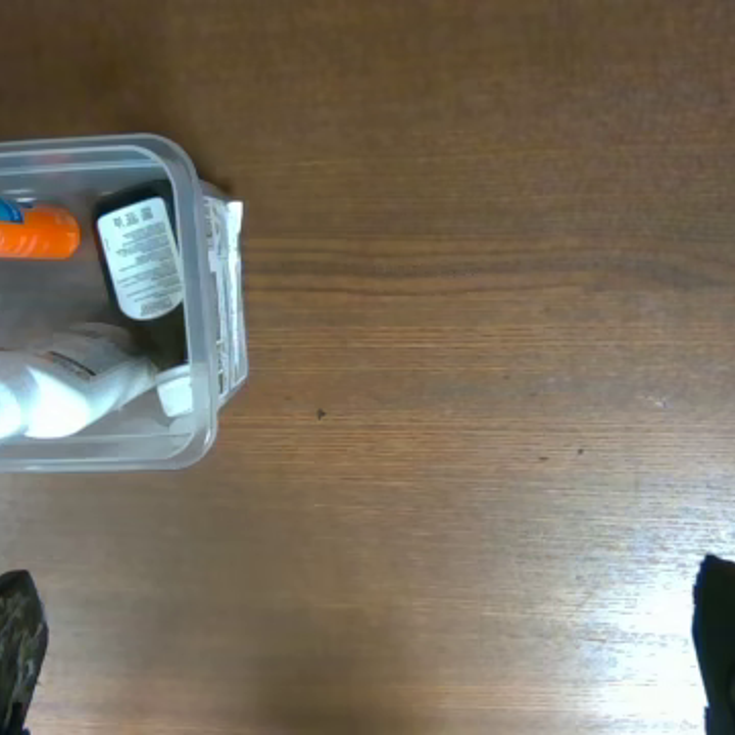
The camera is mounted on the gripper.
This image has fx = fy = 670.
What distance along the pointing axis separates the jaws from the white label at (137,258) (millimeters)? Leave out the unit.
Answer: 234
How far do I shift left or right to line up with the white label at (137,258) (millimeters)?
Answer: left: 98
